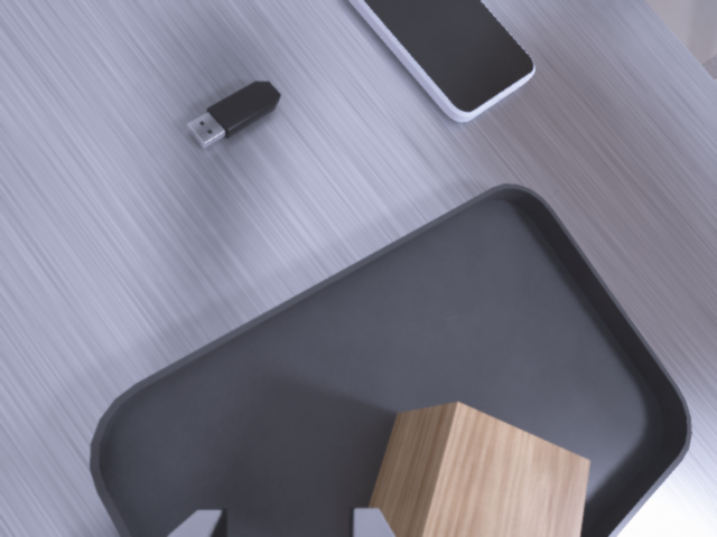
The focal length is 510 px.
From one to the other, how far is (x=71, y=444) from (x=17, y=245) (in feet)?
0.26

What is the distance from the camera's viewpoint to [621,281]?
28.4cm

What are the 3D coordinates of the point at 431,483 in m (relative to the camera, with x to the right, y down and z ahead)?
(0.023, 0.068, 0.160)

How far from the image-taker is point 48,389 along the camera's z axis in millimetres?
183

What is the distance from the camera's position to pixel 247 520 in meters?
0.19

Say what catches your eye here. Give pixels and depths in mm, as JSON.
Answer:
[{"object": "tray", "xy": [384, 352], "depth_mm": 224}, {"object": "USB stick", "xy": [235, 112], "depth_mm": 235}, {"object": "cube", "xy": [476, 478], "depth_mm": 162}]

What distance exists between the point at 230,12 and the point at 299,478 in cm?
22.7

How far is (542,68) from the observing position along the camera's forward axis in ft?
1.06

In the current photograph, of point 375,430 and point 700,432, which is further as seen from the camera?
point 700,432

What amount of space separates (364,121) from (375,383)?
135mm

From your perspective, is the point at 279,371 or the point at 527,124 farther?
the point at 527,124

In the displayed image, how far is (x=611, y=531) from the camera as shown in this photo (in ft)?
0.71

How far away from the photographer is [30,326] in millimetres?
188

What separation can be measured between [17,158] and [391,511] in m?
0.20

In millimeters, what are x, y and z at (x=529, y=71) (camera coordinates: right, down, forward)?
(103, -119, 306)

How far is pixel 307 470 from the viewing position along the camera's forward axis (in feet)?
0.65

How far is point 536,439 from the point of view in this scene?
0.568 ft

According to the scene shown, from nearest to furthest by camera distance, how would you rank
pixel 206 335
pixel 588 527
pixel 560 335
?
pixel 206 335 → pixel 588 527 → pixel 560 335
